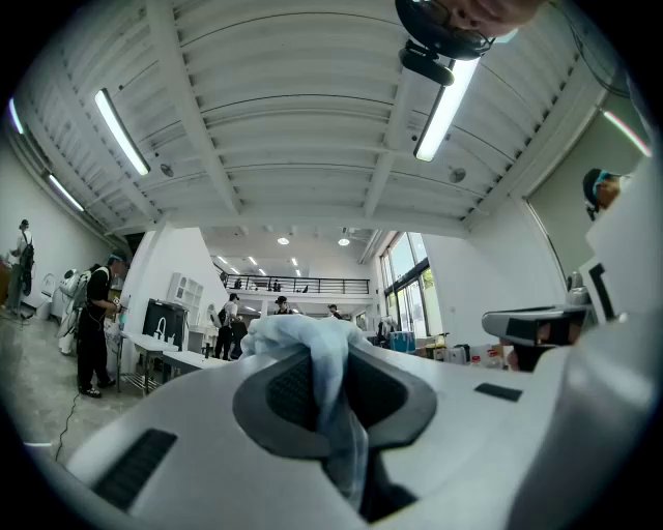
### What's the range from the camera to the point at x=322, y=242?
About 7.99m.

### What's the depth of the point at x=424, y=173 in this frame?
About 1.66m.

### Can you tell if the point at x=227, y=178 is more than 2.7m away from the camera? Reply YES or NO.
NO.

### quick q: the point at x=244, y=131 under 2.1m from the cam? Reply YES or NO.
YES.

